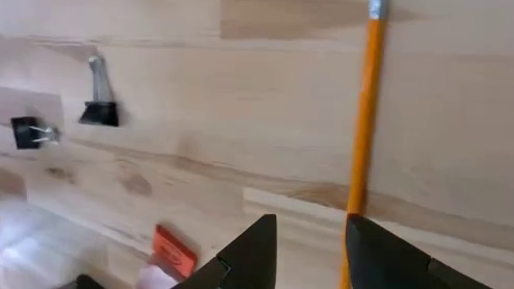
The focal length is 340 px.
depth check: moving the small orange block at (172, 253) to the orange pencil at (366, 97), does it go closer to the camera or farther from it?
Closer
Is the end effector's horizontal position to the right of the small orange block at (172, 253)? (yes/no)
Yes
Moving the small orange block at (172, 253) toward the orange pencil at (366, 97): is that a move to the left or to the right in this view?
Right
